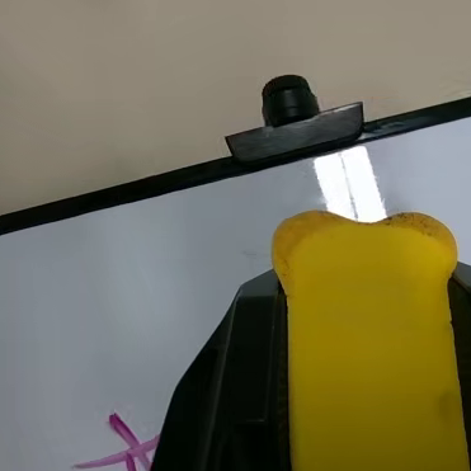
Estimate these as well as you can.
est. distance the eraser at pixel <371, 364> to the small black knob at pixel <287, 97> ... 6.6 centimeters.
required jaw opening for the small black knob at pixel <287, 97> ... 1.2 centimeters.
